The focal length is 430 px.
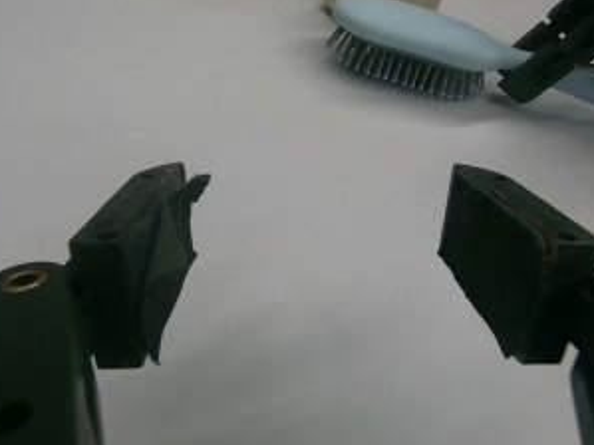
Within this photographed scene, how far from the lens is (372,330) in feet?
0.53

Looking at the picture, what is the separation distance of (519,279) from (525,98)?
25.2cm

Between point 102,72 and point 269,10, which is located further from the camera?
point 269,10

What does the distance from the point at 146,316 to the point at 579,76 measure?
32.7 centimetres

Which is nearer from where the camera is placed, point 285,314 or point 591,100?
point 285,314

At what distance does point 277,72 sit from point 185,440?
22.8 centimetres

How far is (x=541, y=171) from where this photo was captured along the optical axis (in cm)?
25.5

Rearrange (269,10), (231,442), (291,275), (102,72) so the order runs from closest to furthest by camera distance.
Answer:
(231,442)
(291,275)
(102,72)
(269,10)

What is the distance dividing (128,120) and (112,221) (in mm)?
163

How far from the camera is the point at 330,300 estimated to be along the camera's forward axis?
6.56 inches

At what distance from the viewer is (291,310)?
0.16 metres

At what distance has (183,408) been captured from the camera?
13.1 centimetres

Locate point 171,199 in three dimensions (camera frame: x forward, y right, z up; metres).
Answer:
(0.095, -0.028, 0.005)

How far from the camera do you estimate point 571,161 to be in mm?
268

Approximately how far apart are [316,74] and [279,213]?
0.14 m

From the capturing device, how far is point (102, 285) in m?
0.07

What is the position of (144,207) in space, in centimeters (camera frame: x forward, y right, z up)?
(8.4, -3.0, 0.3)

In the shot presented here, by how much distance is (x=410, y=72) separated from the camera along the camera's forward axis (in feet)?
0.96

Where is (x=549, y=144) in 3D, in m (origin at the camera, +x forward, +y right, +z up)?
(0.279, 0.164, 0.051)

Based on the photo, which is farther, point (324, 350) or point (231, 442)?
point (324, 350)

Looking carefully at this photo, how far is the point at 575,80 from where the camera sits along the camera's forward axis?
0.29 m

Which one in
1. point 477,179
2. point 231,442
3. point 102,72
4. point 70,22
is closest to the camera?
point 477,179

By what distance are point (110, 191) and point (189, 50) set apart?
0.14 m
